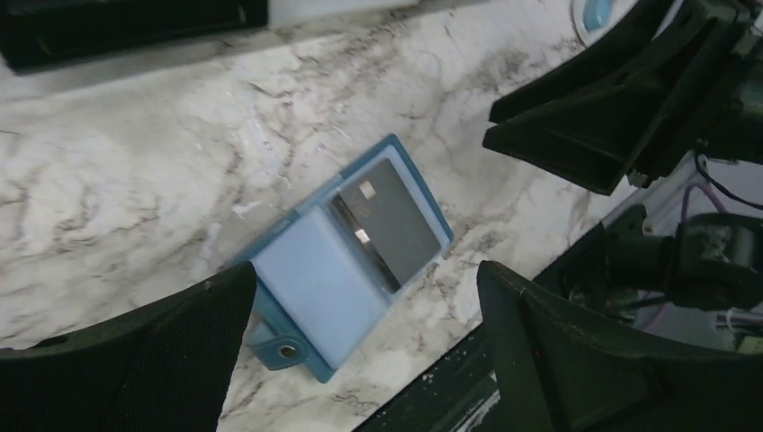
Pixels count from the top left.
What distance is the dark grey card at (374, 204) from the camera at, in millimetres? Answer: ~280 millimetres
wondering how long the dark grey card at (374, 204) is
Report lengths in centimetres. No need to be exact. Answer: ~8 centimetres
